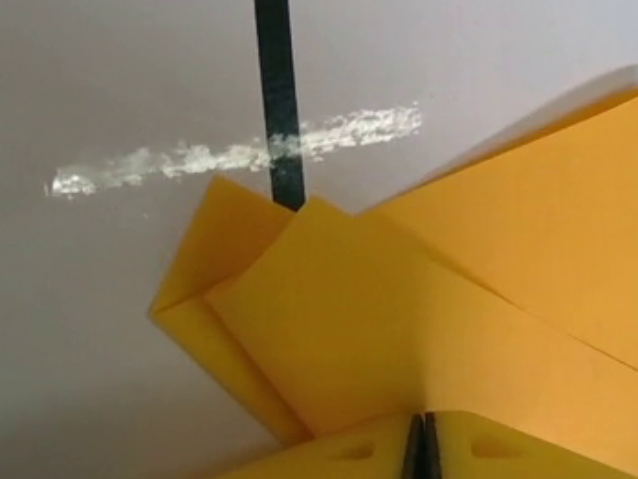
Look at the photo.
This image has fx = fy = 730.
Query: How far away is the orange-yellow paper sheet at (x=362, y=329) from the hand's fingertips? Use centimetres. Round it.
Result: 2
